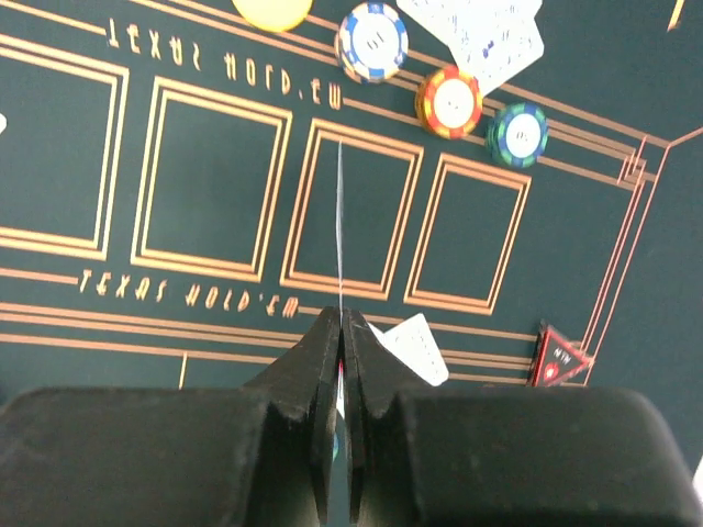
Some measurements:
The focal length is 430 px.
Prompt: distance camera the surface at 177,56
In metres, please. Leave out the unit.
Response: 0.239

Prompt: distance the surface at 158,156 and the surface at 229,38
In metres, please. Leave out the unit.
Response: 0.078

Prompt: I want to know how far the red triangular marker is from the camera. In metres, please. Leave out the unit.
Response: 0.362

